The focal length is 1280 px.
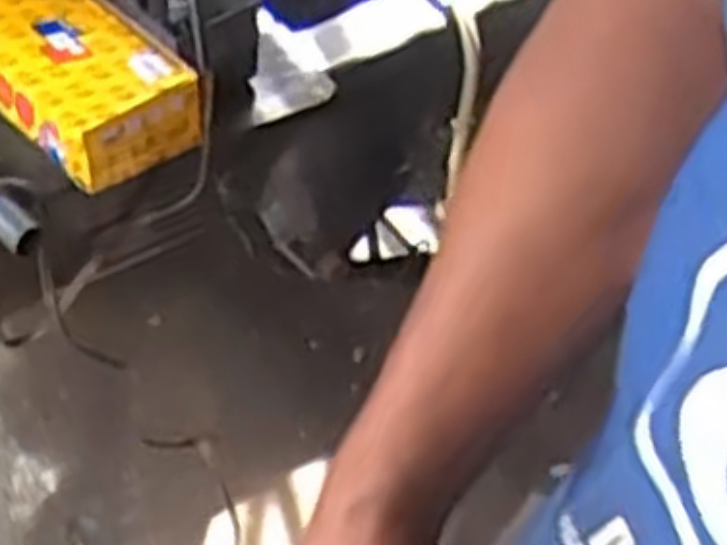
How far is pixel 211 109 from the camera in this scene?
0.913 m

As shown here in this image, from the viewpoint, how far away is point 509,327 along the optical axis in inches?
18.52

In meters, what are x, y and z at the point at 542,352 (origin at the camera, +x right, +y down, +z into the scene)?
(0.061, 0.028, 0.473)

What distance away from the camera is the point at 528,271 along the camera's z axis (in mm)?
469

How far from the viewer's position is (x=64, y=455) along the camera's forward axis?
58.72 inches

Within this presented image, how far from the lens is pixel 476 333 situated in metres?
0.470

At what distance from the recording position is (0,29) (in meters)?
0.905

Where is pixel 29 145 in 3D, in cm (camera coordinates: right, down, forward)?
(-24.5, -9.3, 92.0)

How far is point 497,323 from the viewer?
470 mm

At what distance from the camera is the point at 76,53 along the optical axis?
2.932 feet

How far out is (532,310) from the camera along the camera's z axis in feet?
1.541

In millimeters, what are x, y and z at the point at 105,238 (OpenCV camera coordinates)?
(-198, -25, 970)

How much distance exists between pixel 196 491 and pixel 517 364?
1.063 m
